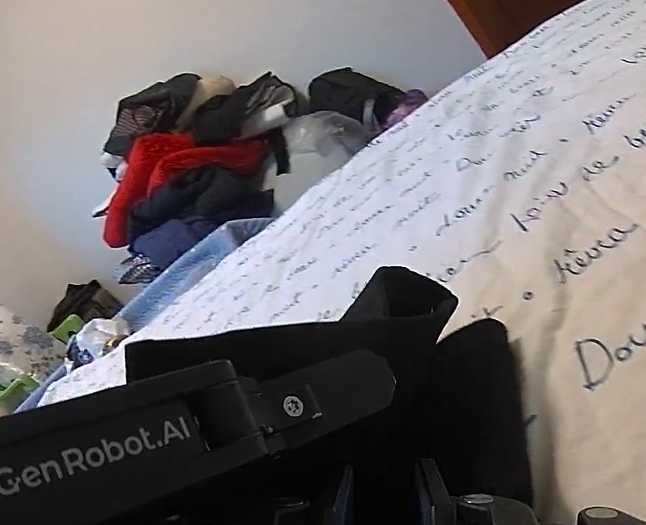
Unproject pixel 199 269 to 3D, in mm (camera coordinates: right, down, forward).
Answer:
(-258, 11, 1164)

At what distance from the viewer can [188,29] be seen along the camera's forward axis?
237.6cm

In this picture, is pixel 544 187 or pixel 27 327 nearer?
pixel 544 187

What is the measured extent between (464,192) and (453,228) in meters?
0.047

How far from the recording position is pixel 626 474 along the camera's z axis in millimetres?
124

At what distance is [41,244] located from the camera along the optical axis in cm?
280.3

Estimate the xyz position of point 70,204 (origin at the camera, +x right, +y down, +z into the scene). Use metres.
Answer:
(-1.301, -0.334, 2.711)

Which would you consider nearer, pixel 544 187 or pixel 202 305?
pixel 544 187

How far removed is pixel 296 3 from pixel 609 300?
241.8cm

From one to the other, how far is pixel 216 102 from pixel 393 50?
2.565 feet

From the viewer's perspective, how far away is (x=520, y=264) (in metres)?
0.252

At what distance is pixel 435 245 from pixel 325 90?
2.094 metres

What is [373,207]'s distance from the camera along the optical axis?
0.505 metres

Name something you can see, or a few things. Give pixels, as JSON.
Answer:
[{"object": "pants", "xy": [463, 379]}]

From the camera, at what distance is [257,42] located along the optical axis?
237.5 centimetres

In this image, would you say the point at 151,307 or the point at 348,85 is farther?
the point at 348,85

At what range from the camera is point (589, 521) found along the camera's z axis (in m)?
0.074

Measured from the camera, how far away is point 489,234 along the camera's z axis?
299 millimetres
